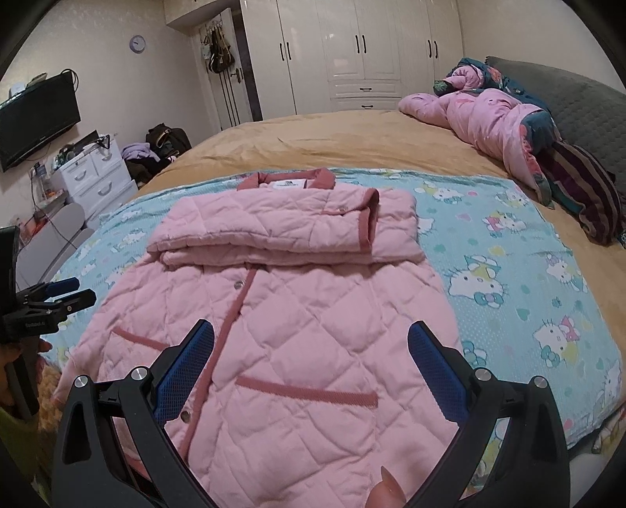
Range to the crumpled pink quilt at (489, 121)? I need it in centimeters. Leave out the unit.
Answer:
59
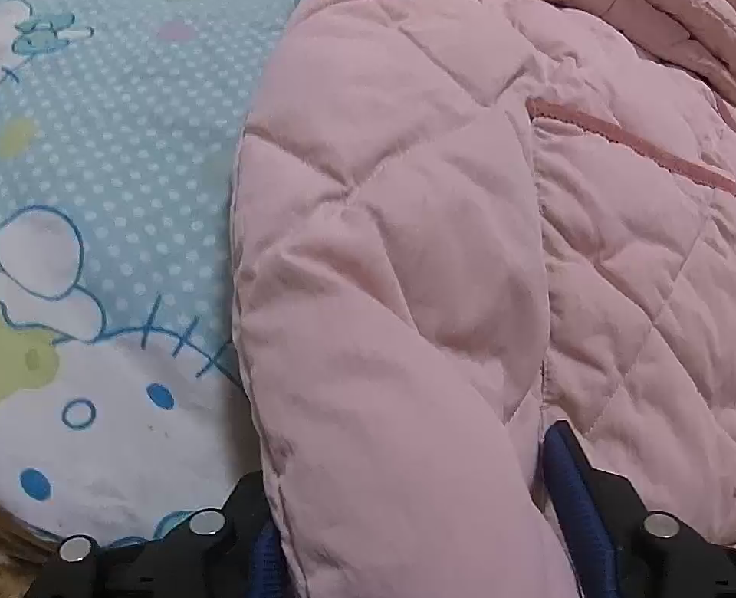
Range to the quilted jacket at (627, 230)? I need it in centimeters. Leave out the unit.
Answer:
14
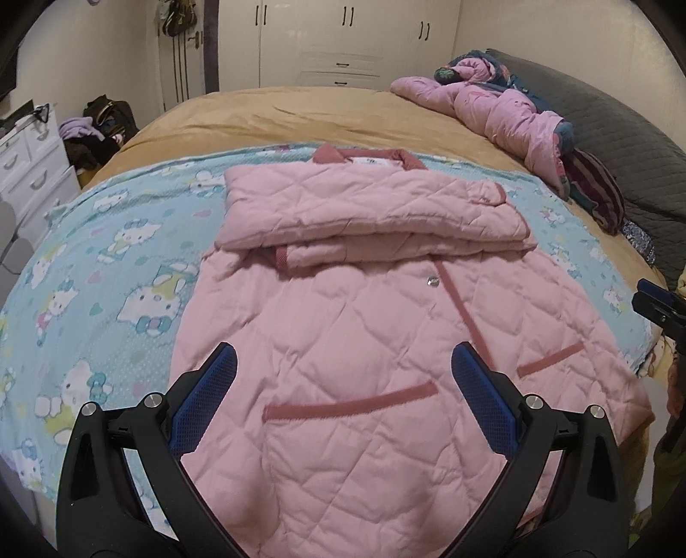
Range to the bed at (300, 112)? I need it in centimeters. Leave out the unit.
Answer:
86
